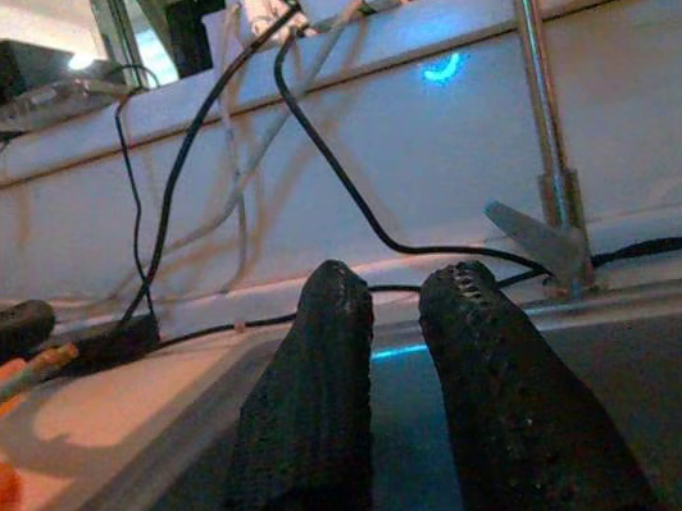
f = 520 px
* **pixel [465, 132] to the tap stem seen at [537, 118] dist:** 2.4 inches
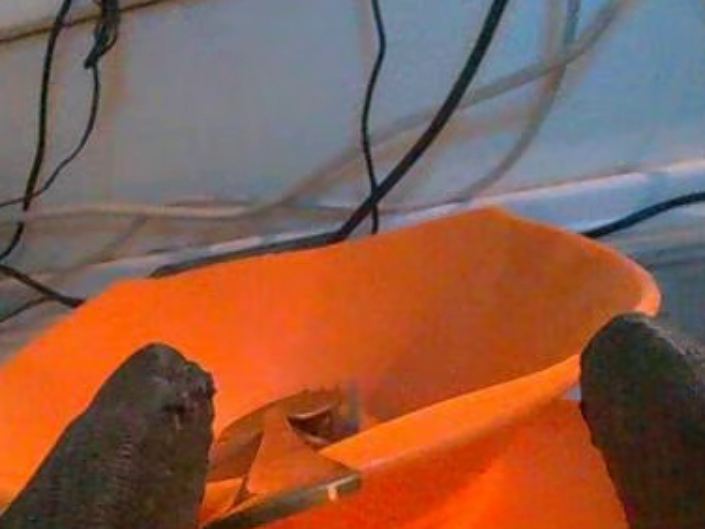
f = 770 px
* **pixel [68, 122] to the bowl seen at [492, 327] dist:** 14.7 inches
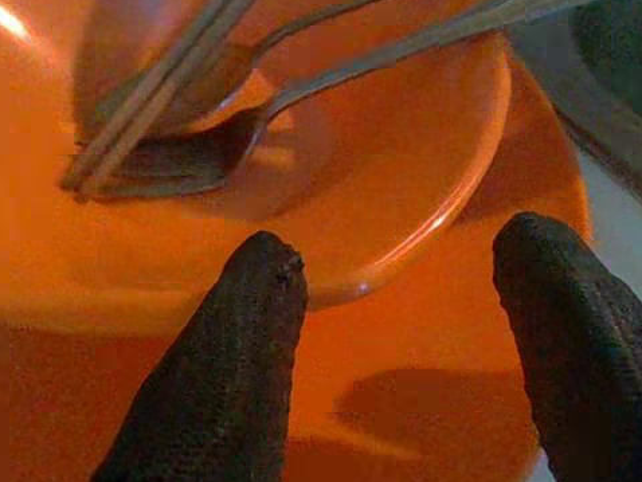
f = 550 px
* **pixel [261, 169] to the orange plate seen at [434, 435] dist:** 4.1 inches
